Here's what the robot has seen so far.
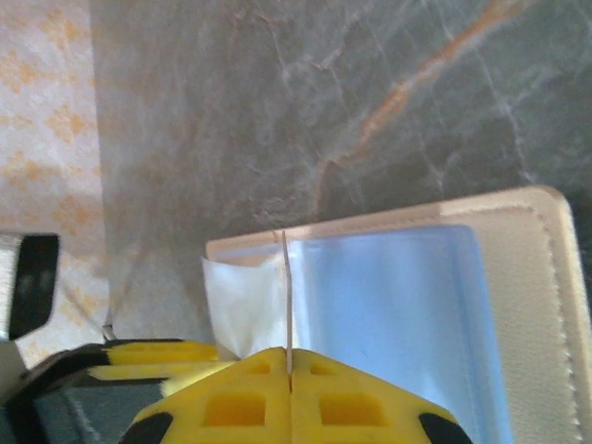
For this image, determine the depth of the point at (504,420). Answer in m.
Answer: Maybe 0.087 metres.
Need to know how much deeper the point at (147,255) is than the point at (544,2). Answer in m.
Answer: My estimate is 0.282 metres.
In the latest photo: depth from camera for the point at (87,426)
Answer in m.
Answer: It's 0.144 metres away.
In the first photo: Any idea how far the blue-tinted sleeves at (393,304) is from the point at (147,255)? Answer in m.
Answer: I get 0.294 metres.
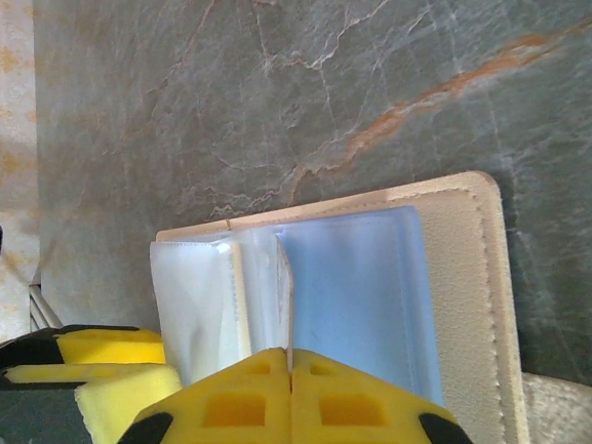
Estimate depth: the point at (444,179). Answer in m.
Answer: About 0.089 metres.
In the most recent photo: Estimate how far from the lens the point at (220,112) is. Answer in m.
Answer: Close to 0.163 metres.
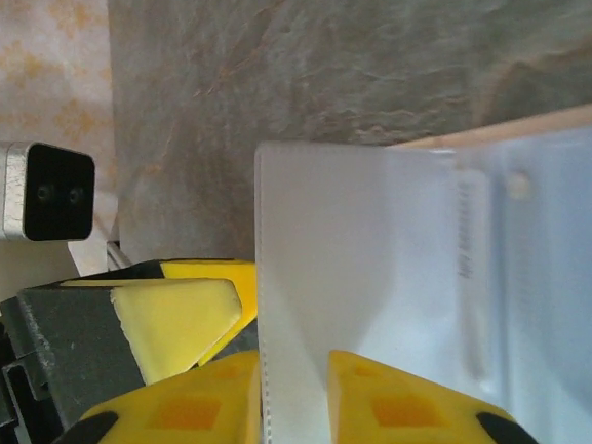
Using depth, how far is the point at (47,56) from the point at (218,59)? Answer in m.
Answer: About 0.428 metres.
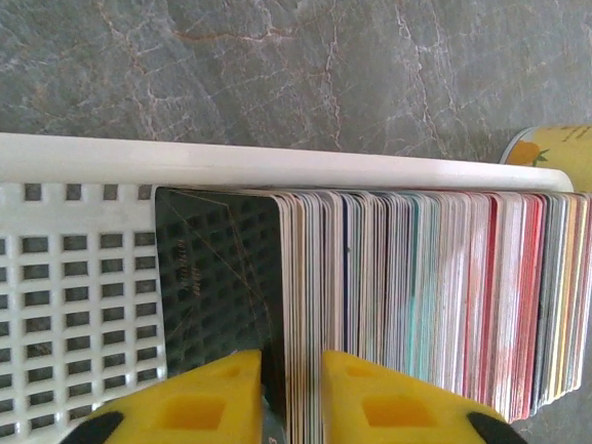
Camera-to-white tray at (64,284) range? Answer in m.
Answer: About 0.112 metres.
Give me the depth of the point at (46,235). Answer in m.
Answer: Somewhere near 0.108 metres.
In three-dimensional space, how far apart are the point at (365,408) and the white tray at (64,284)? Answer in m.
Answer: Approximately 0.089 metres.
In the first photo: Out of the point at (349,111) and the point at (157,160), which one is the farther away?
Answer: That's the point at (157,160).
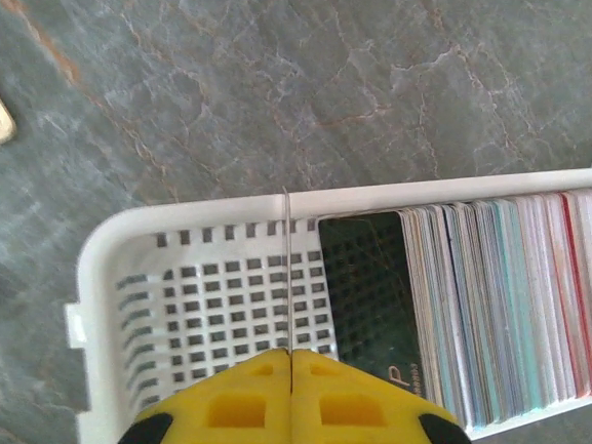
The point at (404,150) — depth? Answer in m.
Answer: Depth: 0.207 metres.
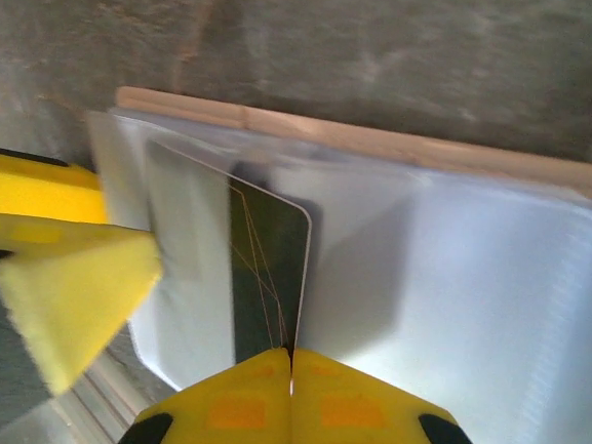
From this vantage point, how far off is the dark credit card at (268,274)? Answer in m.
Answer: 0.091 metres from the camera.
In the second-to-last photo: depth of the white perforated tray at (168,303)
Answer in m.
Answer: 0.171 metres.
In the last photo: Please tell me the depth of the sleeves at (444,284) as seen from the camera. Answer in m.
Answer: Roughly 0.073 metres.
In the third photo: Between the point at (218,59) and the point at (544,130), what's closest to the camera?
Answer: The point at (544,130), it seems.
